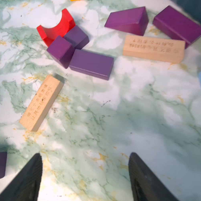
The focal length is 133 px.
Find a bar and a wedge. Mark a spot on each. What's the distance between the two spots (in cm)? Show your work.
Bar: pixel (176, 25), depth ≈ 18.7 cm
Wedge: pixel (129, 19), depth ≈ 20.0 cm
Offset in the image plane ≈ 6.3 cm
Depth offset = 20.0 − 18.7 = 1.3 cm
Distance = √(offset in the image plane² + depth offset²) = √(6.3² + 1.3²) = 6.4 cm
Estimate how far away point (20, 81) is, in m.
0.228
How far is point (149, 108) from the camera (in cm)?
17.3
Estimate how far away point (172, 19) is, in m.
0.192
